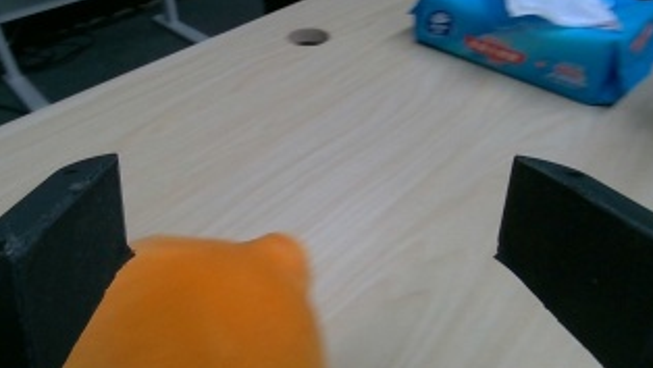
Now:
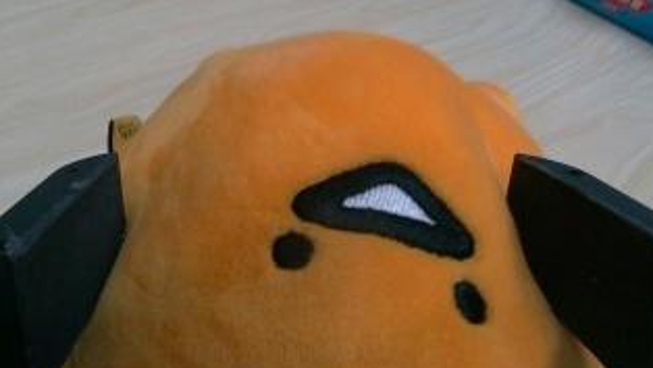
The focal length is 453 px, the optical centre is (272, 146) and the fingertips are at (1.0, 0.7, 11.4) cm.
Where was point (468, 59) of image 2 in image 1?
[366, 149]
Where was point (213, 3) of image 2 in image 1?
[137, 155]
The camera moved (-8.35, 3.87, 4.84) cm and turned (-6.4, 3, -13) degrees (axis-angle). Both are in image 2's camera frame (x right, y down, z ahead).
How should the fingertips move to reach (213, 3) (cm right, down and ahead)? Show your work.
Match in image 1: (137, 155)
Lens distortion: small
Without the rotation = (137, 155) rotated by (6.4, -3, 13) degrees = (117, 70)
Disparity in x = 117 - 213 = -96 px
Pixels from centre = 117 - 272 = -155 px
Depth = (focal length * move right - pixels from centre * move ahead) / disparity = (453 * (-8.35) - (-155) * 4.84) / (-96) = (-3782.55 - (-750.2)) / (-96) = -3032.35 / (-96) = 31.6 cm
Right of the camera = (x - centre x) * depth / focal length = (213 - 272) * 31.6 / 453 = -4.1 cm
Down from the camera = (y - centre y) * depth / focal length = (3 - 146) * 31.6 / 453 = -10.0 cm
From the fingertips = (right, down, depth) - fingertips = (-4.1, -10.0, 31.6) - (1.0, 0.7, 11.4) = (-5.1, -10.7, 20.2) cm
Between the fingers? no
